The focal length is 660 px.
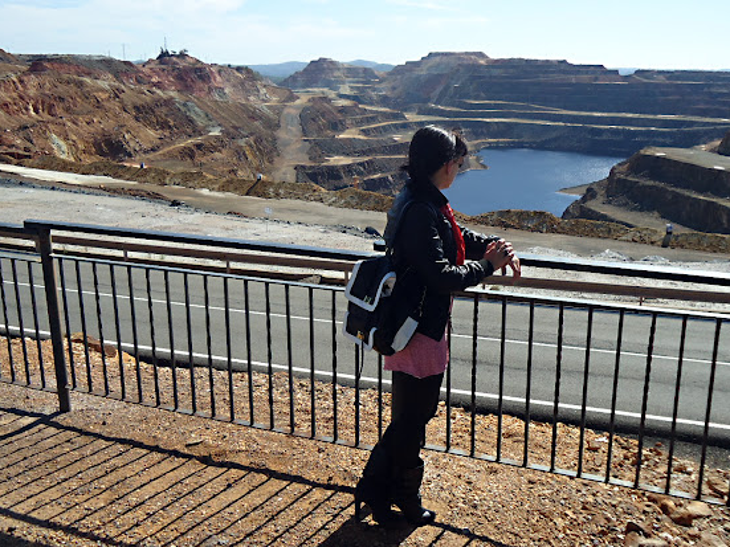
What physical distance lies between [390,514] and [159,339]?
24.9ft

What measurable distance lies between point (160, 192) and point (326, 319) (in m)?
25.1

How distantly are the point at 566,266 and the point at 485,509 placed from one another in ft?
5.09

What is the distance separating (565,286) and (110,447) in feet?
11.1

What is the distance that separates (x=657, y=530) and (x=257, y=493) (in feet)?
7.89

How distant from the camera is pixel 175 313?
12447mm

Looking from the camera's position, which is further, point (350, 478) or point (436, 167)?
point (350, 478)

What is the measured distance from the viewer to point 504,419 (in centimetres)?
704

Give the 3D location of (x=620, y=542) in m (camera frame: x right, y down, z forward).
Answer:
(1.44, 1.51, 3.64)

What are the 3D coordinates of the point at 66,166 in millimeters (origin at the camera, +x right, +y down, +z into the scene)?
(-17695, -6377, 39547)

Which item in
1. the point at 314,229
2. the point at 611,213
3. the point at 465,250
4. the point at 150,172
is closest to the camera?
the point at 465,250

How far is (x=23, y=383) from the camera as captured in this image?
5.59 meters

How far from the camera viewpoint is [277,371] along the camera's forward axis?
27.1ft

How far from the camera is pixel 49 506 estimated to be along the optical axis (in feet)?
13.0

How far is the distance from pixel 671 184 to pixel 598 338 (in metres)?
75.2

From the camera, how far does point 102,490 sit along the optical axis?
415 centimetres

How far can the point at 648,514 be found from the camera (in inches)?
155

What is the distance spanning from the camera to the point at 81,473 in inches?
171

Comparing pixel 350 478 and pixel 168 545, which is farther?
pixel 350 478

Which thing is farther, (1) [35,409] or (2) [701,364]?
(2) [701,364]

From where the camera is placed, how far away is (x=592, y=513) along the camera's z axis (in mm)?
3939

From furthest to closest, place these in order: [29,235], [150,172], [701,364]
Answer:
[150,172] > [701,364] > [29,235]

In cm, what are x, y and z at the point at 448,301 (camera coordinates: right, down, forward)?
(44, 15, 343)
